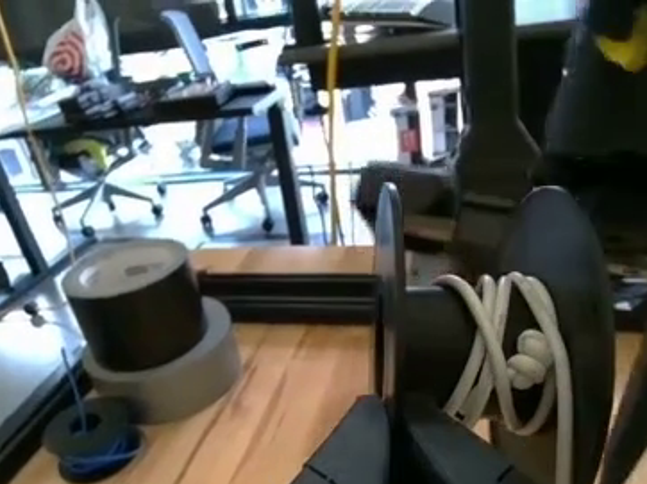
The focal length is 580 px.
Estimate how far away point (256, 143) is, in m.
2.824
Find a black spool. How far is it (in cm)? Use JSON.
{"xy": [129, 284], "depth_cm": 45.7}
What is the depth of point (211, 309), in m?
0.547
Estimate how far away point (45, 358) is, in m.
2.303
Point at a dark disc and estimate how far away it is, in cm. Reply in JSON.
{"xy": [386, 347], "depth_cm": 11.5}
